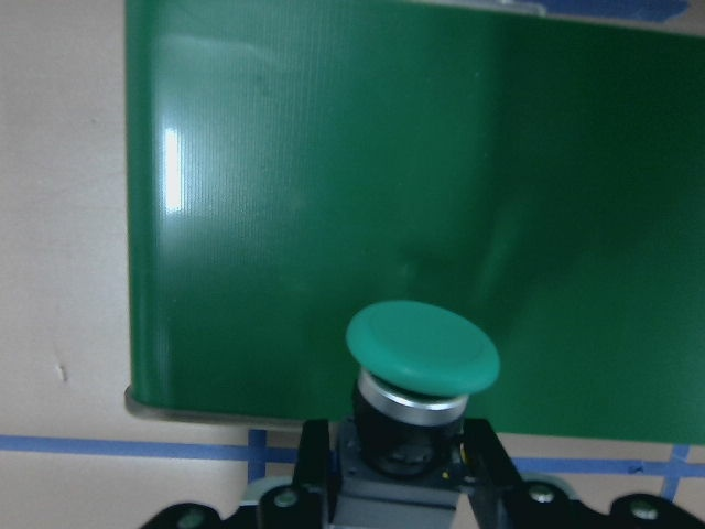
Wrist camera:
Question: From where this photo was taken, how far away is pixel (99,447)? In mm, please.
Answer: About 282 mm.

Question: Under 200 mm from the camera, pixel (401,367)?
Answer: Yes.

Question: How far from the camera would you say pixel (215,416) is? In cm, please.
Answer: About 19.3 cm.

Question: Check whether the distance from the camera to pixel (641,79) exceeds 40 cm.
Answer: No.

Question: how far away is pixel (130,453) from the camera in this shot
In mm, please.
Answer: About 284 mm.

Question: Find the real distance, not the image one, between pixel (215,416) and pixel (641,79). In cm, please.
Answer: About 18.8 cm.

